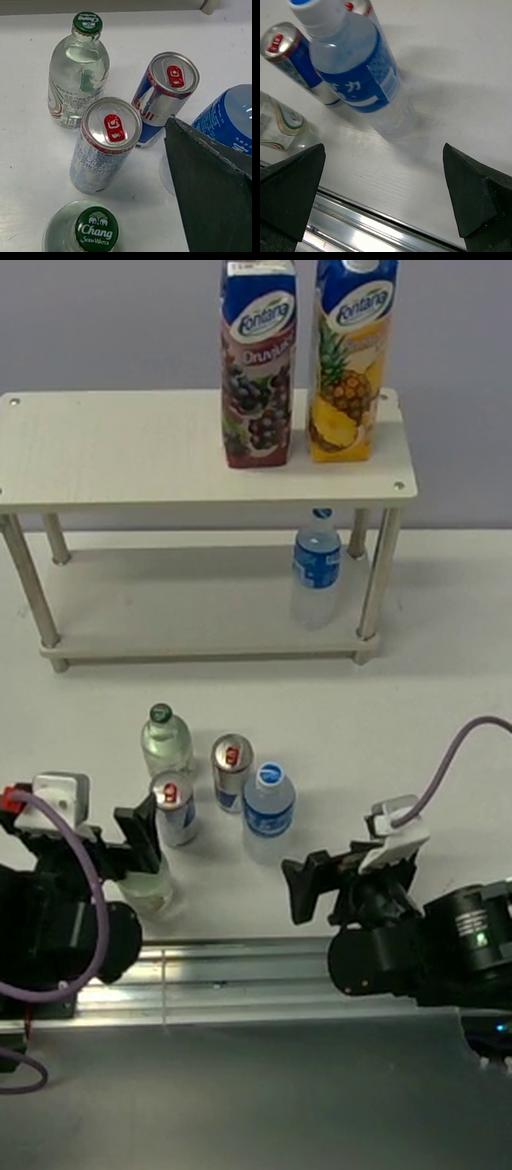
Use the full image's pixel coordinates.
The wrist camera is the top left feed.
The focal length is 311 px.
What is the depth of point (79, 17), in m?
0.282
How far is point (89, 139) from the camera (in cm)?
25.9
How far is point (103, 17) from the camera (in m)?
0.531
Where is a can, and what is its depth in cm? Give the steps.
Location: (105, 142)
Edges: (78, 138), (128, 154)
Size in the image = √((128 − 78)² + (154 − 138)²) = 52 px
Real size ≈ 4.6 cm
Depth = focal length × real size / size in the image = 311 × 4.6 / 52 = 27.5 cm
